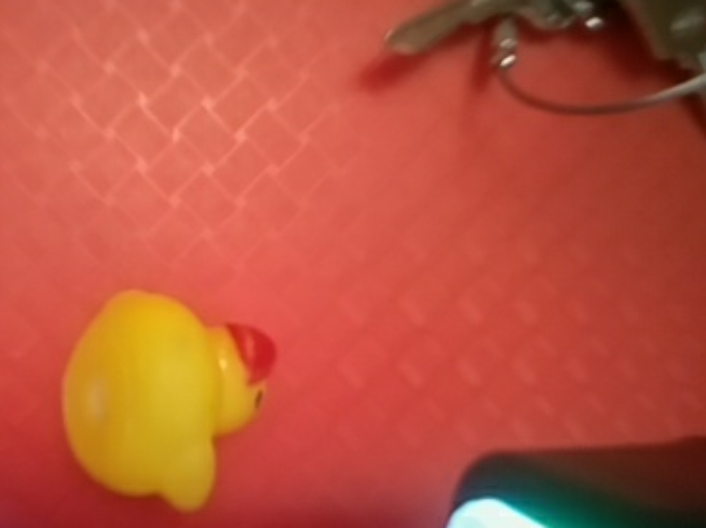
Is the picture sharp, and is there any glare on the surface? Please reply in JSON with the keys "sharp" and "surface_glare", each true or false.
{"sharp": false, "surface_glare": true}

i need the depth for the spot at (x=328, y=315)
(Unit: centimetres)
11.7 centimetres

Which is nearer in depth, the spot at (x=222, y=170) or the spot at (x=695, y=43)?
the spot at (x=222, y=170)

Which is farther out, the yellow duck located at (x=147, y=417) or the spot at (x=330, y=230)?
the spot at (x=330, y=230)

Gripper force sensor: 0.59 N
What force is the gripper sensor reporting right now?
The gripper force sensor reads 0.59 N.

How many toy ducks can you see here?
There is one toy duck.

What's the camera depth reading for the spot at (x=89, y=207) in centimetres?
10.5 centimetres

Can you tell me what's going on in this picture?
A yellow toy duck with a red beak lies on a red woven-textured surface, with a key and a wire loop at the top right and a dark object with a bright glow at the bottom right.

